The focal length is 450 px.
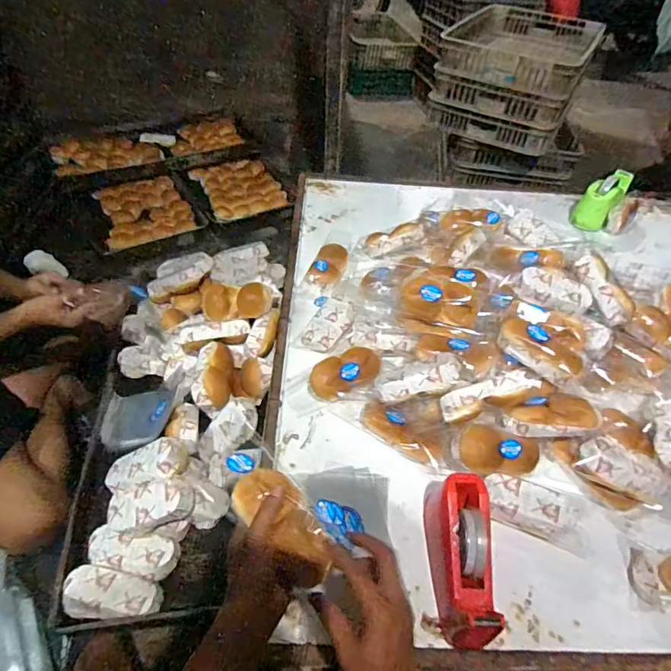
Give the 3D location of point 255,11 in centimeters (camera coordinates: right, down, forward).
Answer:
(-37.6, -151.9, 210.8)

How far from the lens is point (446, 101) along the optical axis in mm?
1439

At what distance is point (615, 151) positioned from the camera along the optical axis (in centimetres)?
138.4

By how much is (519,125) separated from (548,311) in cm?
86.7

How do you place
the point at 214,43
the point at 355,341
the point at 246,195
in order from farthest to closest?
1. the point at 214,43
2. the point at 246,195
3. the point at 355,341

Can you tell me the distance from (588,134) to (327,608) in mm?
1615

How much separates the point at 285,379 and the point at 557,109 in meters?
1.17

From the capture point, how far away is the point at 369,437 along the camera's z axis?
787 mm

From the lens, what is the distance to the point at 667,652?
603 millimetres

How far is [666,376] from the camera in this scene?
83.2cm

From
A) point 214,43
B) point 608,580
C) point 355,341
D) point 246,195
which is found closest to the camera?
point 608,580

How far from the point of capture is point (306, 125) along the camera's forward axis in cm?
218.3

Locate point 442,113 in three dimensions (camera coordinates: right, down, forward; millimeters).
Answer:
(350, -727, 1476)

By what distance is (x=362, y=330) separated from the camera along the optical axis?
0.91 metres

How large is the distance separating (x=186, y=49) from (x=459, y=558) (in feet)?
7.81

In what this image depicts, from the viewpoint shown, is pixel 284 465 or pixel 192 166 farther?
pixel 192 166

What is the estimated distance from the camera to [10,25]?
1.55 metres

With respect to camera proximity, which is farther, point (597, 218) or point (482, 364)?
point (597, 218)

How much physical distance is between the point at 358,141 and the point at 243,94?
0.65 meters

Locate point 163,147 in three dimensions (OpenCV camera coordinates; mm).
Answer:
(-695, -763, 1824)

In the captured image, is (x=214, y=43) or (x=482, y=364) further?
(x=214, y=43)

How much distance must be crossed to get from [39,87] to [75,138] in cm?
19.5

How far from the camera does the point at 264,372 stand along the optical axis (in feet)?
2.88
